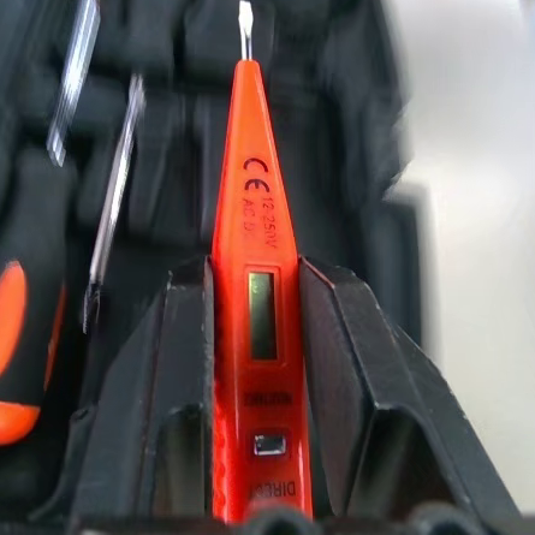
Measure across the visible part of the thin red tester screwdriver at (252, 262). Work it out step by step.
True size ≈ 1.7 cm
Edges: (212, 262), (297, 262)
Size in the image = 297 − 212 = 85 px
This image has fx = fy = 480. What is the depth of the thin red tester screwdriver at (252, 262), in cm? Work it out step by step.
Depth = focal length × true size / size in the image = 480 × 1.7 / 85 = 9.6 cm
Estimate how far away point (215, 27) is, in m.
0.174
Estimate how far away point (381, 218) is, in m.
0.148
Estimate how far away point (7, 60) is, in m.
0.146
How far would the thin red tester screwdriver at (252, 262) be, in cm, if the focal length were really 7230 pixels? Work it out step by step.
Depth = focal length × true size / size in the image = 7230 × 1.7 / 85 = 144.6 cm
